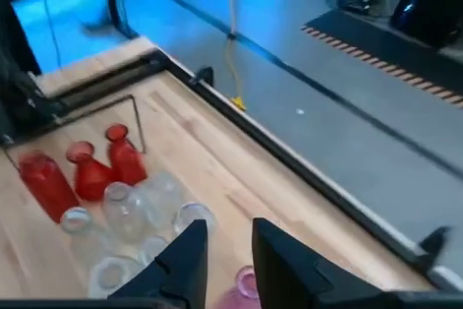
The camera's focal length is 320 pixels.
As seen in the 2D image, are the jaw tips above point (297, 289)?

Yes.

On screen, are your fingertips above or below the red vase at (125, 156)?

In the photo, the fingertips are below the red vase at (125, 156).

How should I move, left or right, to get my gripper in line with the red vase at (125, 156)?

Left, that's it.

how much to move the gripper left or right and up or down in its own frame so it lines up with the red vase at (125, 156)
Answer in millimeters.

It's 134 mm left and 98 mm down in the gripper's frame.

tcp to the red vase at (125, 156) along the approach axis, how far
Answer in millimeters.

Around 408 mm forward.

